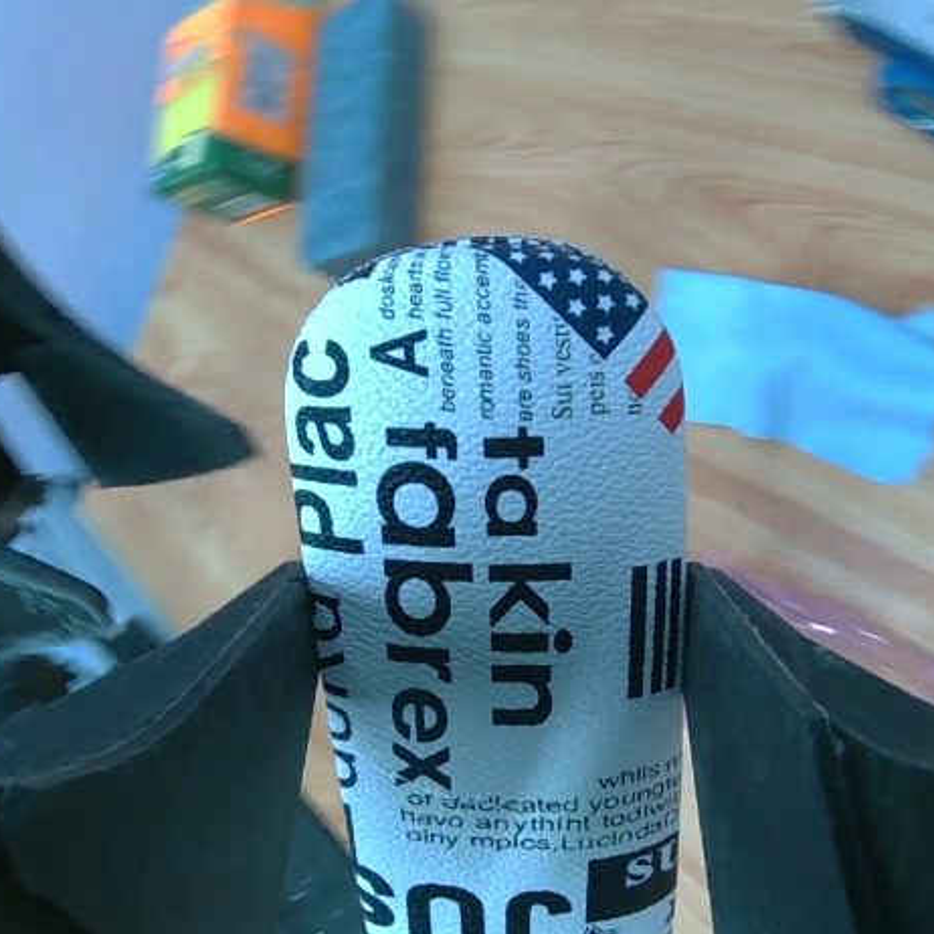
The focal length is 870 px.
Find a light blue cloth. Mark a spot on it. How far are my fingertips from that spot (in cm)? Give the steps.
Where the fingertips would meet: at (462, 585), depth ~ 14.9 cm
Light blue cloth: at (835, 379), depth ~ 31.9 cm
Ahead = object depth - fingertip depth = 31.9 - 14.9 = 17.0 cm
Right of the fingertips ~ 13.1 cm
Down from the fingertips ~ -5.5 cm
Total distance = sqrt(ahead**2 + right**2 + down**2) = sqrt(17.0**2 + 13.1**2 + (-5.5)**2) = 22.2 cm
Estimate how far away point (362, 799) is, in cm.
14.4
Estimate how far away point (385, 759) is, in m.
0.139
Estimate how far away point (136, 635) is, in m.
0.633
